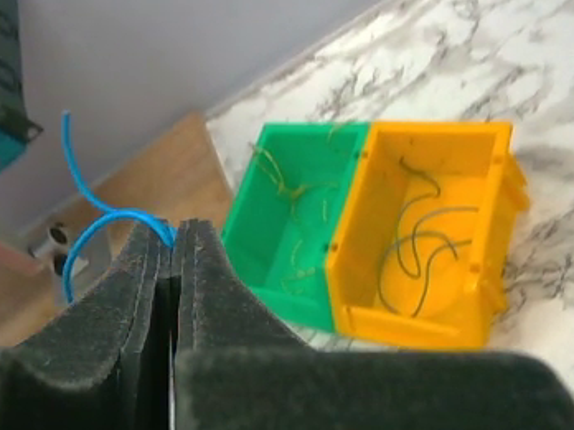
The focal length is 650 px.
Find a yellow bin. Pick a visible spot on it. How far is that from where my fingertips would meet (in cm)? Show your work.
Where the fingertips would meet: at (177, 237), depth ≈ 14.9 cm
Yellow bin: at (424, 300), depth ≈ 53.8 cm
Forward = object depth - fingertip depth = 53.8 - 14.9 = 38.9 cm
Right of the fingertips ≈ 19.0 cm
Down from the fingertips ≈ 10.5 cm
Total distance = √(forward² + right² + down²) = √(38.9² + 19.0² + 10.5²) = 44.5 cm
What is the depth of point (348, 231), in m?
0.532
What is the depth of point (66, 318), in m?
0.089
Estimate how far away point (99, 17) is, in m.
0.752
